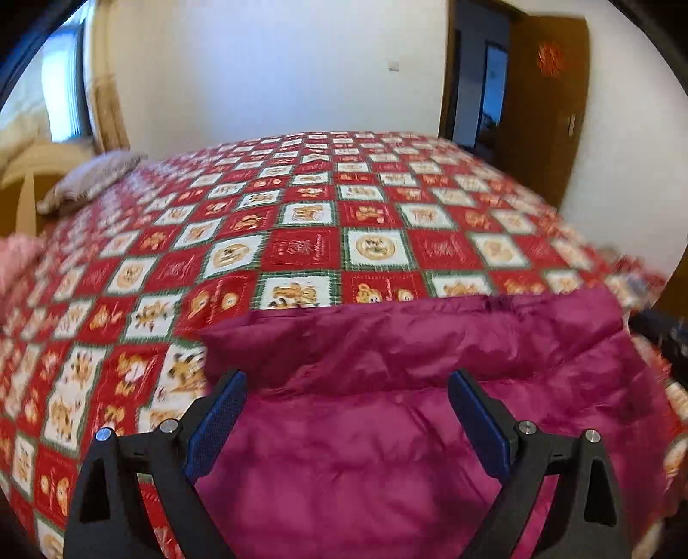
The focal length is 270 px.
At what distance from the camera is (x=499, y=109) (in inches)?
106.61

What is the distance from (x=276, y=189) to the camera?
50.0 cm

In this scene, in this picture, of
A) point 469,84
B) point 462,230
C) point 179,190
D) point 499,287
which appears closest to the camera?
point 499,287

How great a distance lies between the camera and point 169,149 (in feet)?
4.972

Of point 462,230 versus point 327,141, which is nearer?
point 462,230

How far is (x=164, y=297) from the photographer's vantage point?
285 millimetres

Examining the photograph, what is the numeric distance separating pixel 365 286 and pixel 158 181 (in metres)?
0.859

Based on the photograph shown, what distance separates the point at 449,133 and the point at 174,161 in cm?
362.1

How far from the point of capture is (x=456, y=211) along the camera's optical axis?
44.2 cm

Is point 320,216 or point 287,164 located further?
point 287,164

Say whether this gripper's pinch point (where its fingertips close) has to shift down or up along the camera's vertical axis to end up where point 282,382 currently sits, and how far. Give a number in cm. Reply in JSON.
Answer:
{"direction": "down", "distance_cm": 2.5}

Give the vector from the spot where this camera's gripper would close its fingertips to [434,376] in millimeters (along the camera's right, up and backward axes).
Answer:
(59, -21, -38)

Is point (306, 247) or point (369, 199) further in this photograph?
point (369, 199)

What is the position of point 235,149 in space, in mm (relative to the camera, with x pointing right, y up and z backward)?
(-450, 586, -876)

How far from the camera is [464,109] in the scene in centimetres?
293.9

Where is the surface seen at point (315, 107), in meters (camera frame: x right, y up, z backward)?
(-0.242, 1.405, -1.596)

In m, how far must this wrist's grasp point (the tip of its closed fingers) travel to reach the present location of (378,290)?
0.171

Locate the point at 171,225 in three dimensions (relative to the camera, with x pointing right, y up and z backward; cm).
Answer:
(-34.5, 13.9, -42.2)

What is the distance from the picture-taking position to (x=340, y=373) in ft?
0.554

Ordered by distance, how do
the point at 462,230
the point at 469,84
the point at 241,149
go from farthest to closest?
the point at 469,84 → the point at 241,149 → the point at 462,230

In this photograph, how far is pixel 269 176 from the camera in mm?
575

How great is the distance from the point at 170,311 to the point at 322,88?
1.975 m

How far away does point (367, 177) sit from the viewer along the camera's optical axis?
0.555 metres

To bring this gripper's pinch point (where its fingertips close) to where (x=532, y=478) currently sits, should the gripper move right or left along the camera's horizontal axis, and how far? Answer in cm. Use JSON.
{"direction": "right", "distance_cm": 4.6}

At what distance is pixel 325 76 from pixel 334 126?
426 mm

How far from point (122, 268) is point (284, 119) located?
5.961 feet

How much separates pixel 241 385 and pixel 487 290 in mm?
295
